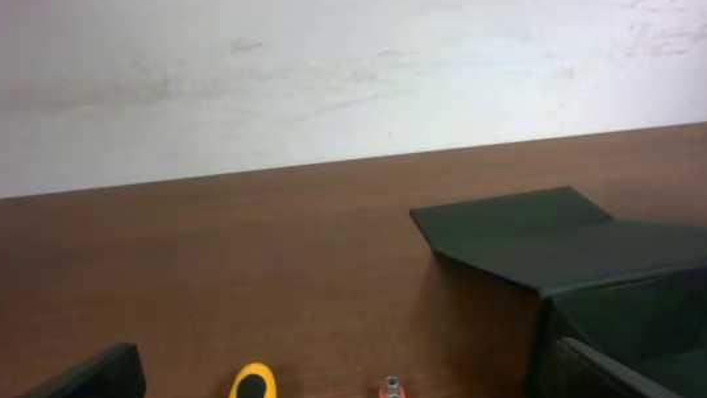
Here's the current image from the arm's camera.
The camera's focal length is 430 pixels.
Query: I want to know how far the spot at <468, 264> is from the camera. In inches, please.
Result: 13.8 in
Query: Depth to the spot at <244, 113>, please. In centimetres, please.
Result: 57.5 cm
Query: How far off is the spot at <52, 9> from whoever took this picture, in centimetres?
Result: 48.8 cm
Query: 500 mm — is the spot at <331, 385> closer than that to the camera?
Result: yes
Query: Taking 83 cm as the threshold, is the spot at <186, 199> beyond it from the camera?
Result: no
